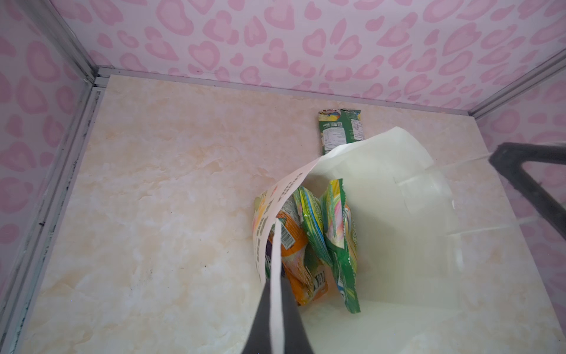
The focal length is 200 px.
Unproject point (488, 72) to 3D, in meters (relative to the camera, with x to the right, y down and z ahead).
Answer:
(0.606, -0.277, 0.562)

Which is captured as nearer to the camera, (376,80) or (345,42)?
(345,42)

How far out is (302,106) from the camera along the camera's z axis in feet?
1.830

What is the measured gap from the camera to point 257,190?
45.4 cm

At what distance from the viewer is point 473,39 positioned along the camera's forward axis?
476 mm

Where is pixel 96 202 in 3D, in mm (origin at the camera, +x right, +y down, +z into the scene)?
(-352, 48, 389)

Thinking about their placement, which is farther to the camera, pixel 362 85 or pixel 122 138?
pixel 362 85

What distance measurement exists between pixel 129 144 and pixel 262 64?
0.366 m

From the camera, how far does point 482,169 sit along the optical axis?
599 mm

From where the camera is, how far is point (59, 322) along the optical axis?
1.052ft

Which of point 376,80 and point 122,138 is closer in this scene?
point 122,138

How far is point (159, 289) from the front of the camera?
0.360 metres

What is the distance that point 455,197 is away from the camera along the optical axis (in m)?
0.546

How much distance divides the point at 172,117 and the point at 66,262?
327mm

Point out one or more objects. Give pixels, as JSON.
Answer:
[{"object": "white cord handle", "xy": [276, 260]}]

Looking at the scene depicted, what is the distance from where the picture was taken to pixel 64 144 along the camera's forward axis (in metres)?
0.447

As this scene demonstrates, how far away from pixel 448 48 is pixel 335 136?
348 mm

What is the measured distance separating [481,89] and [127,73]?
1.029 meters
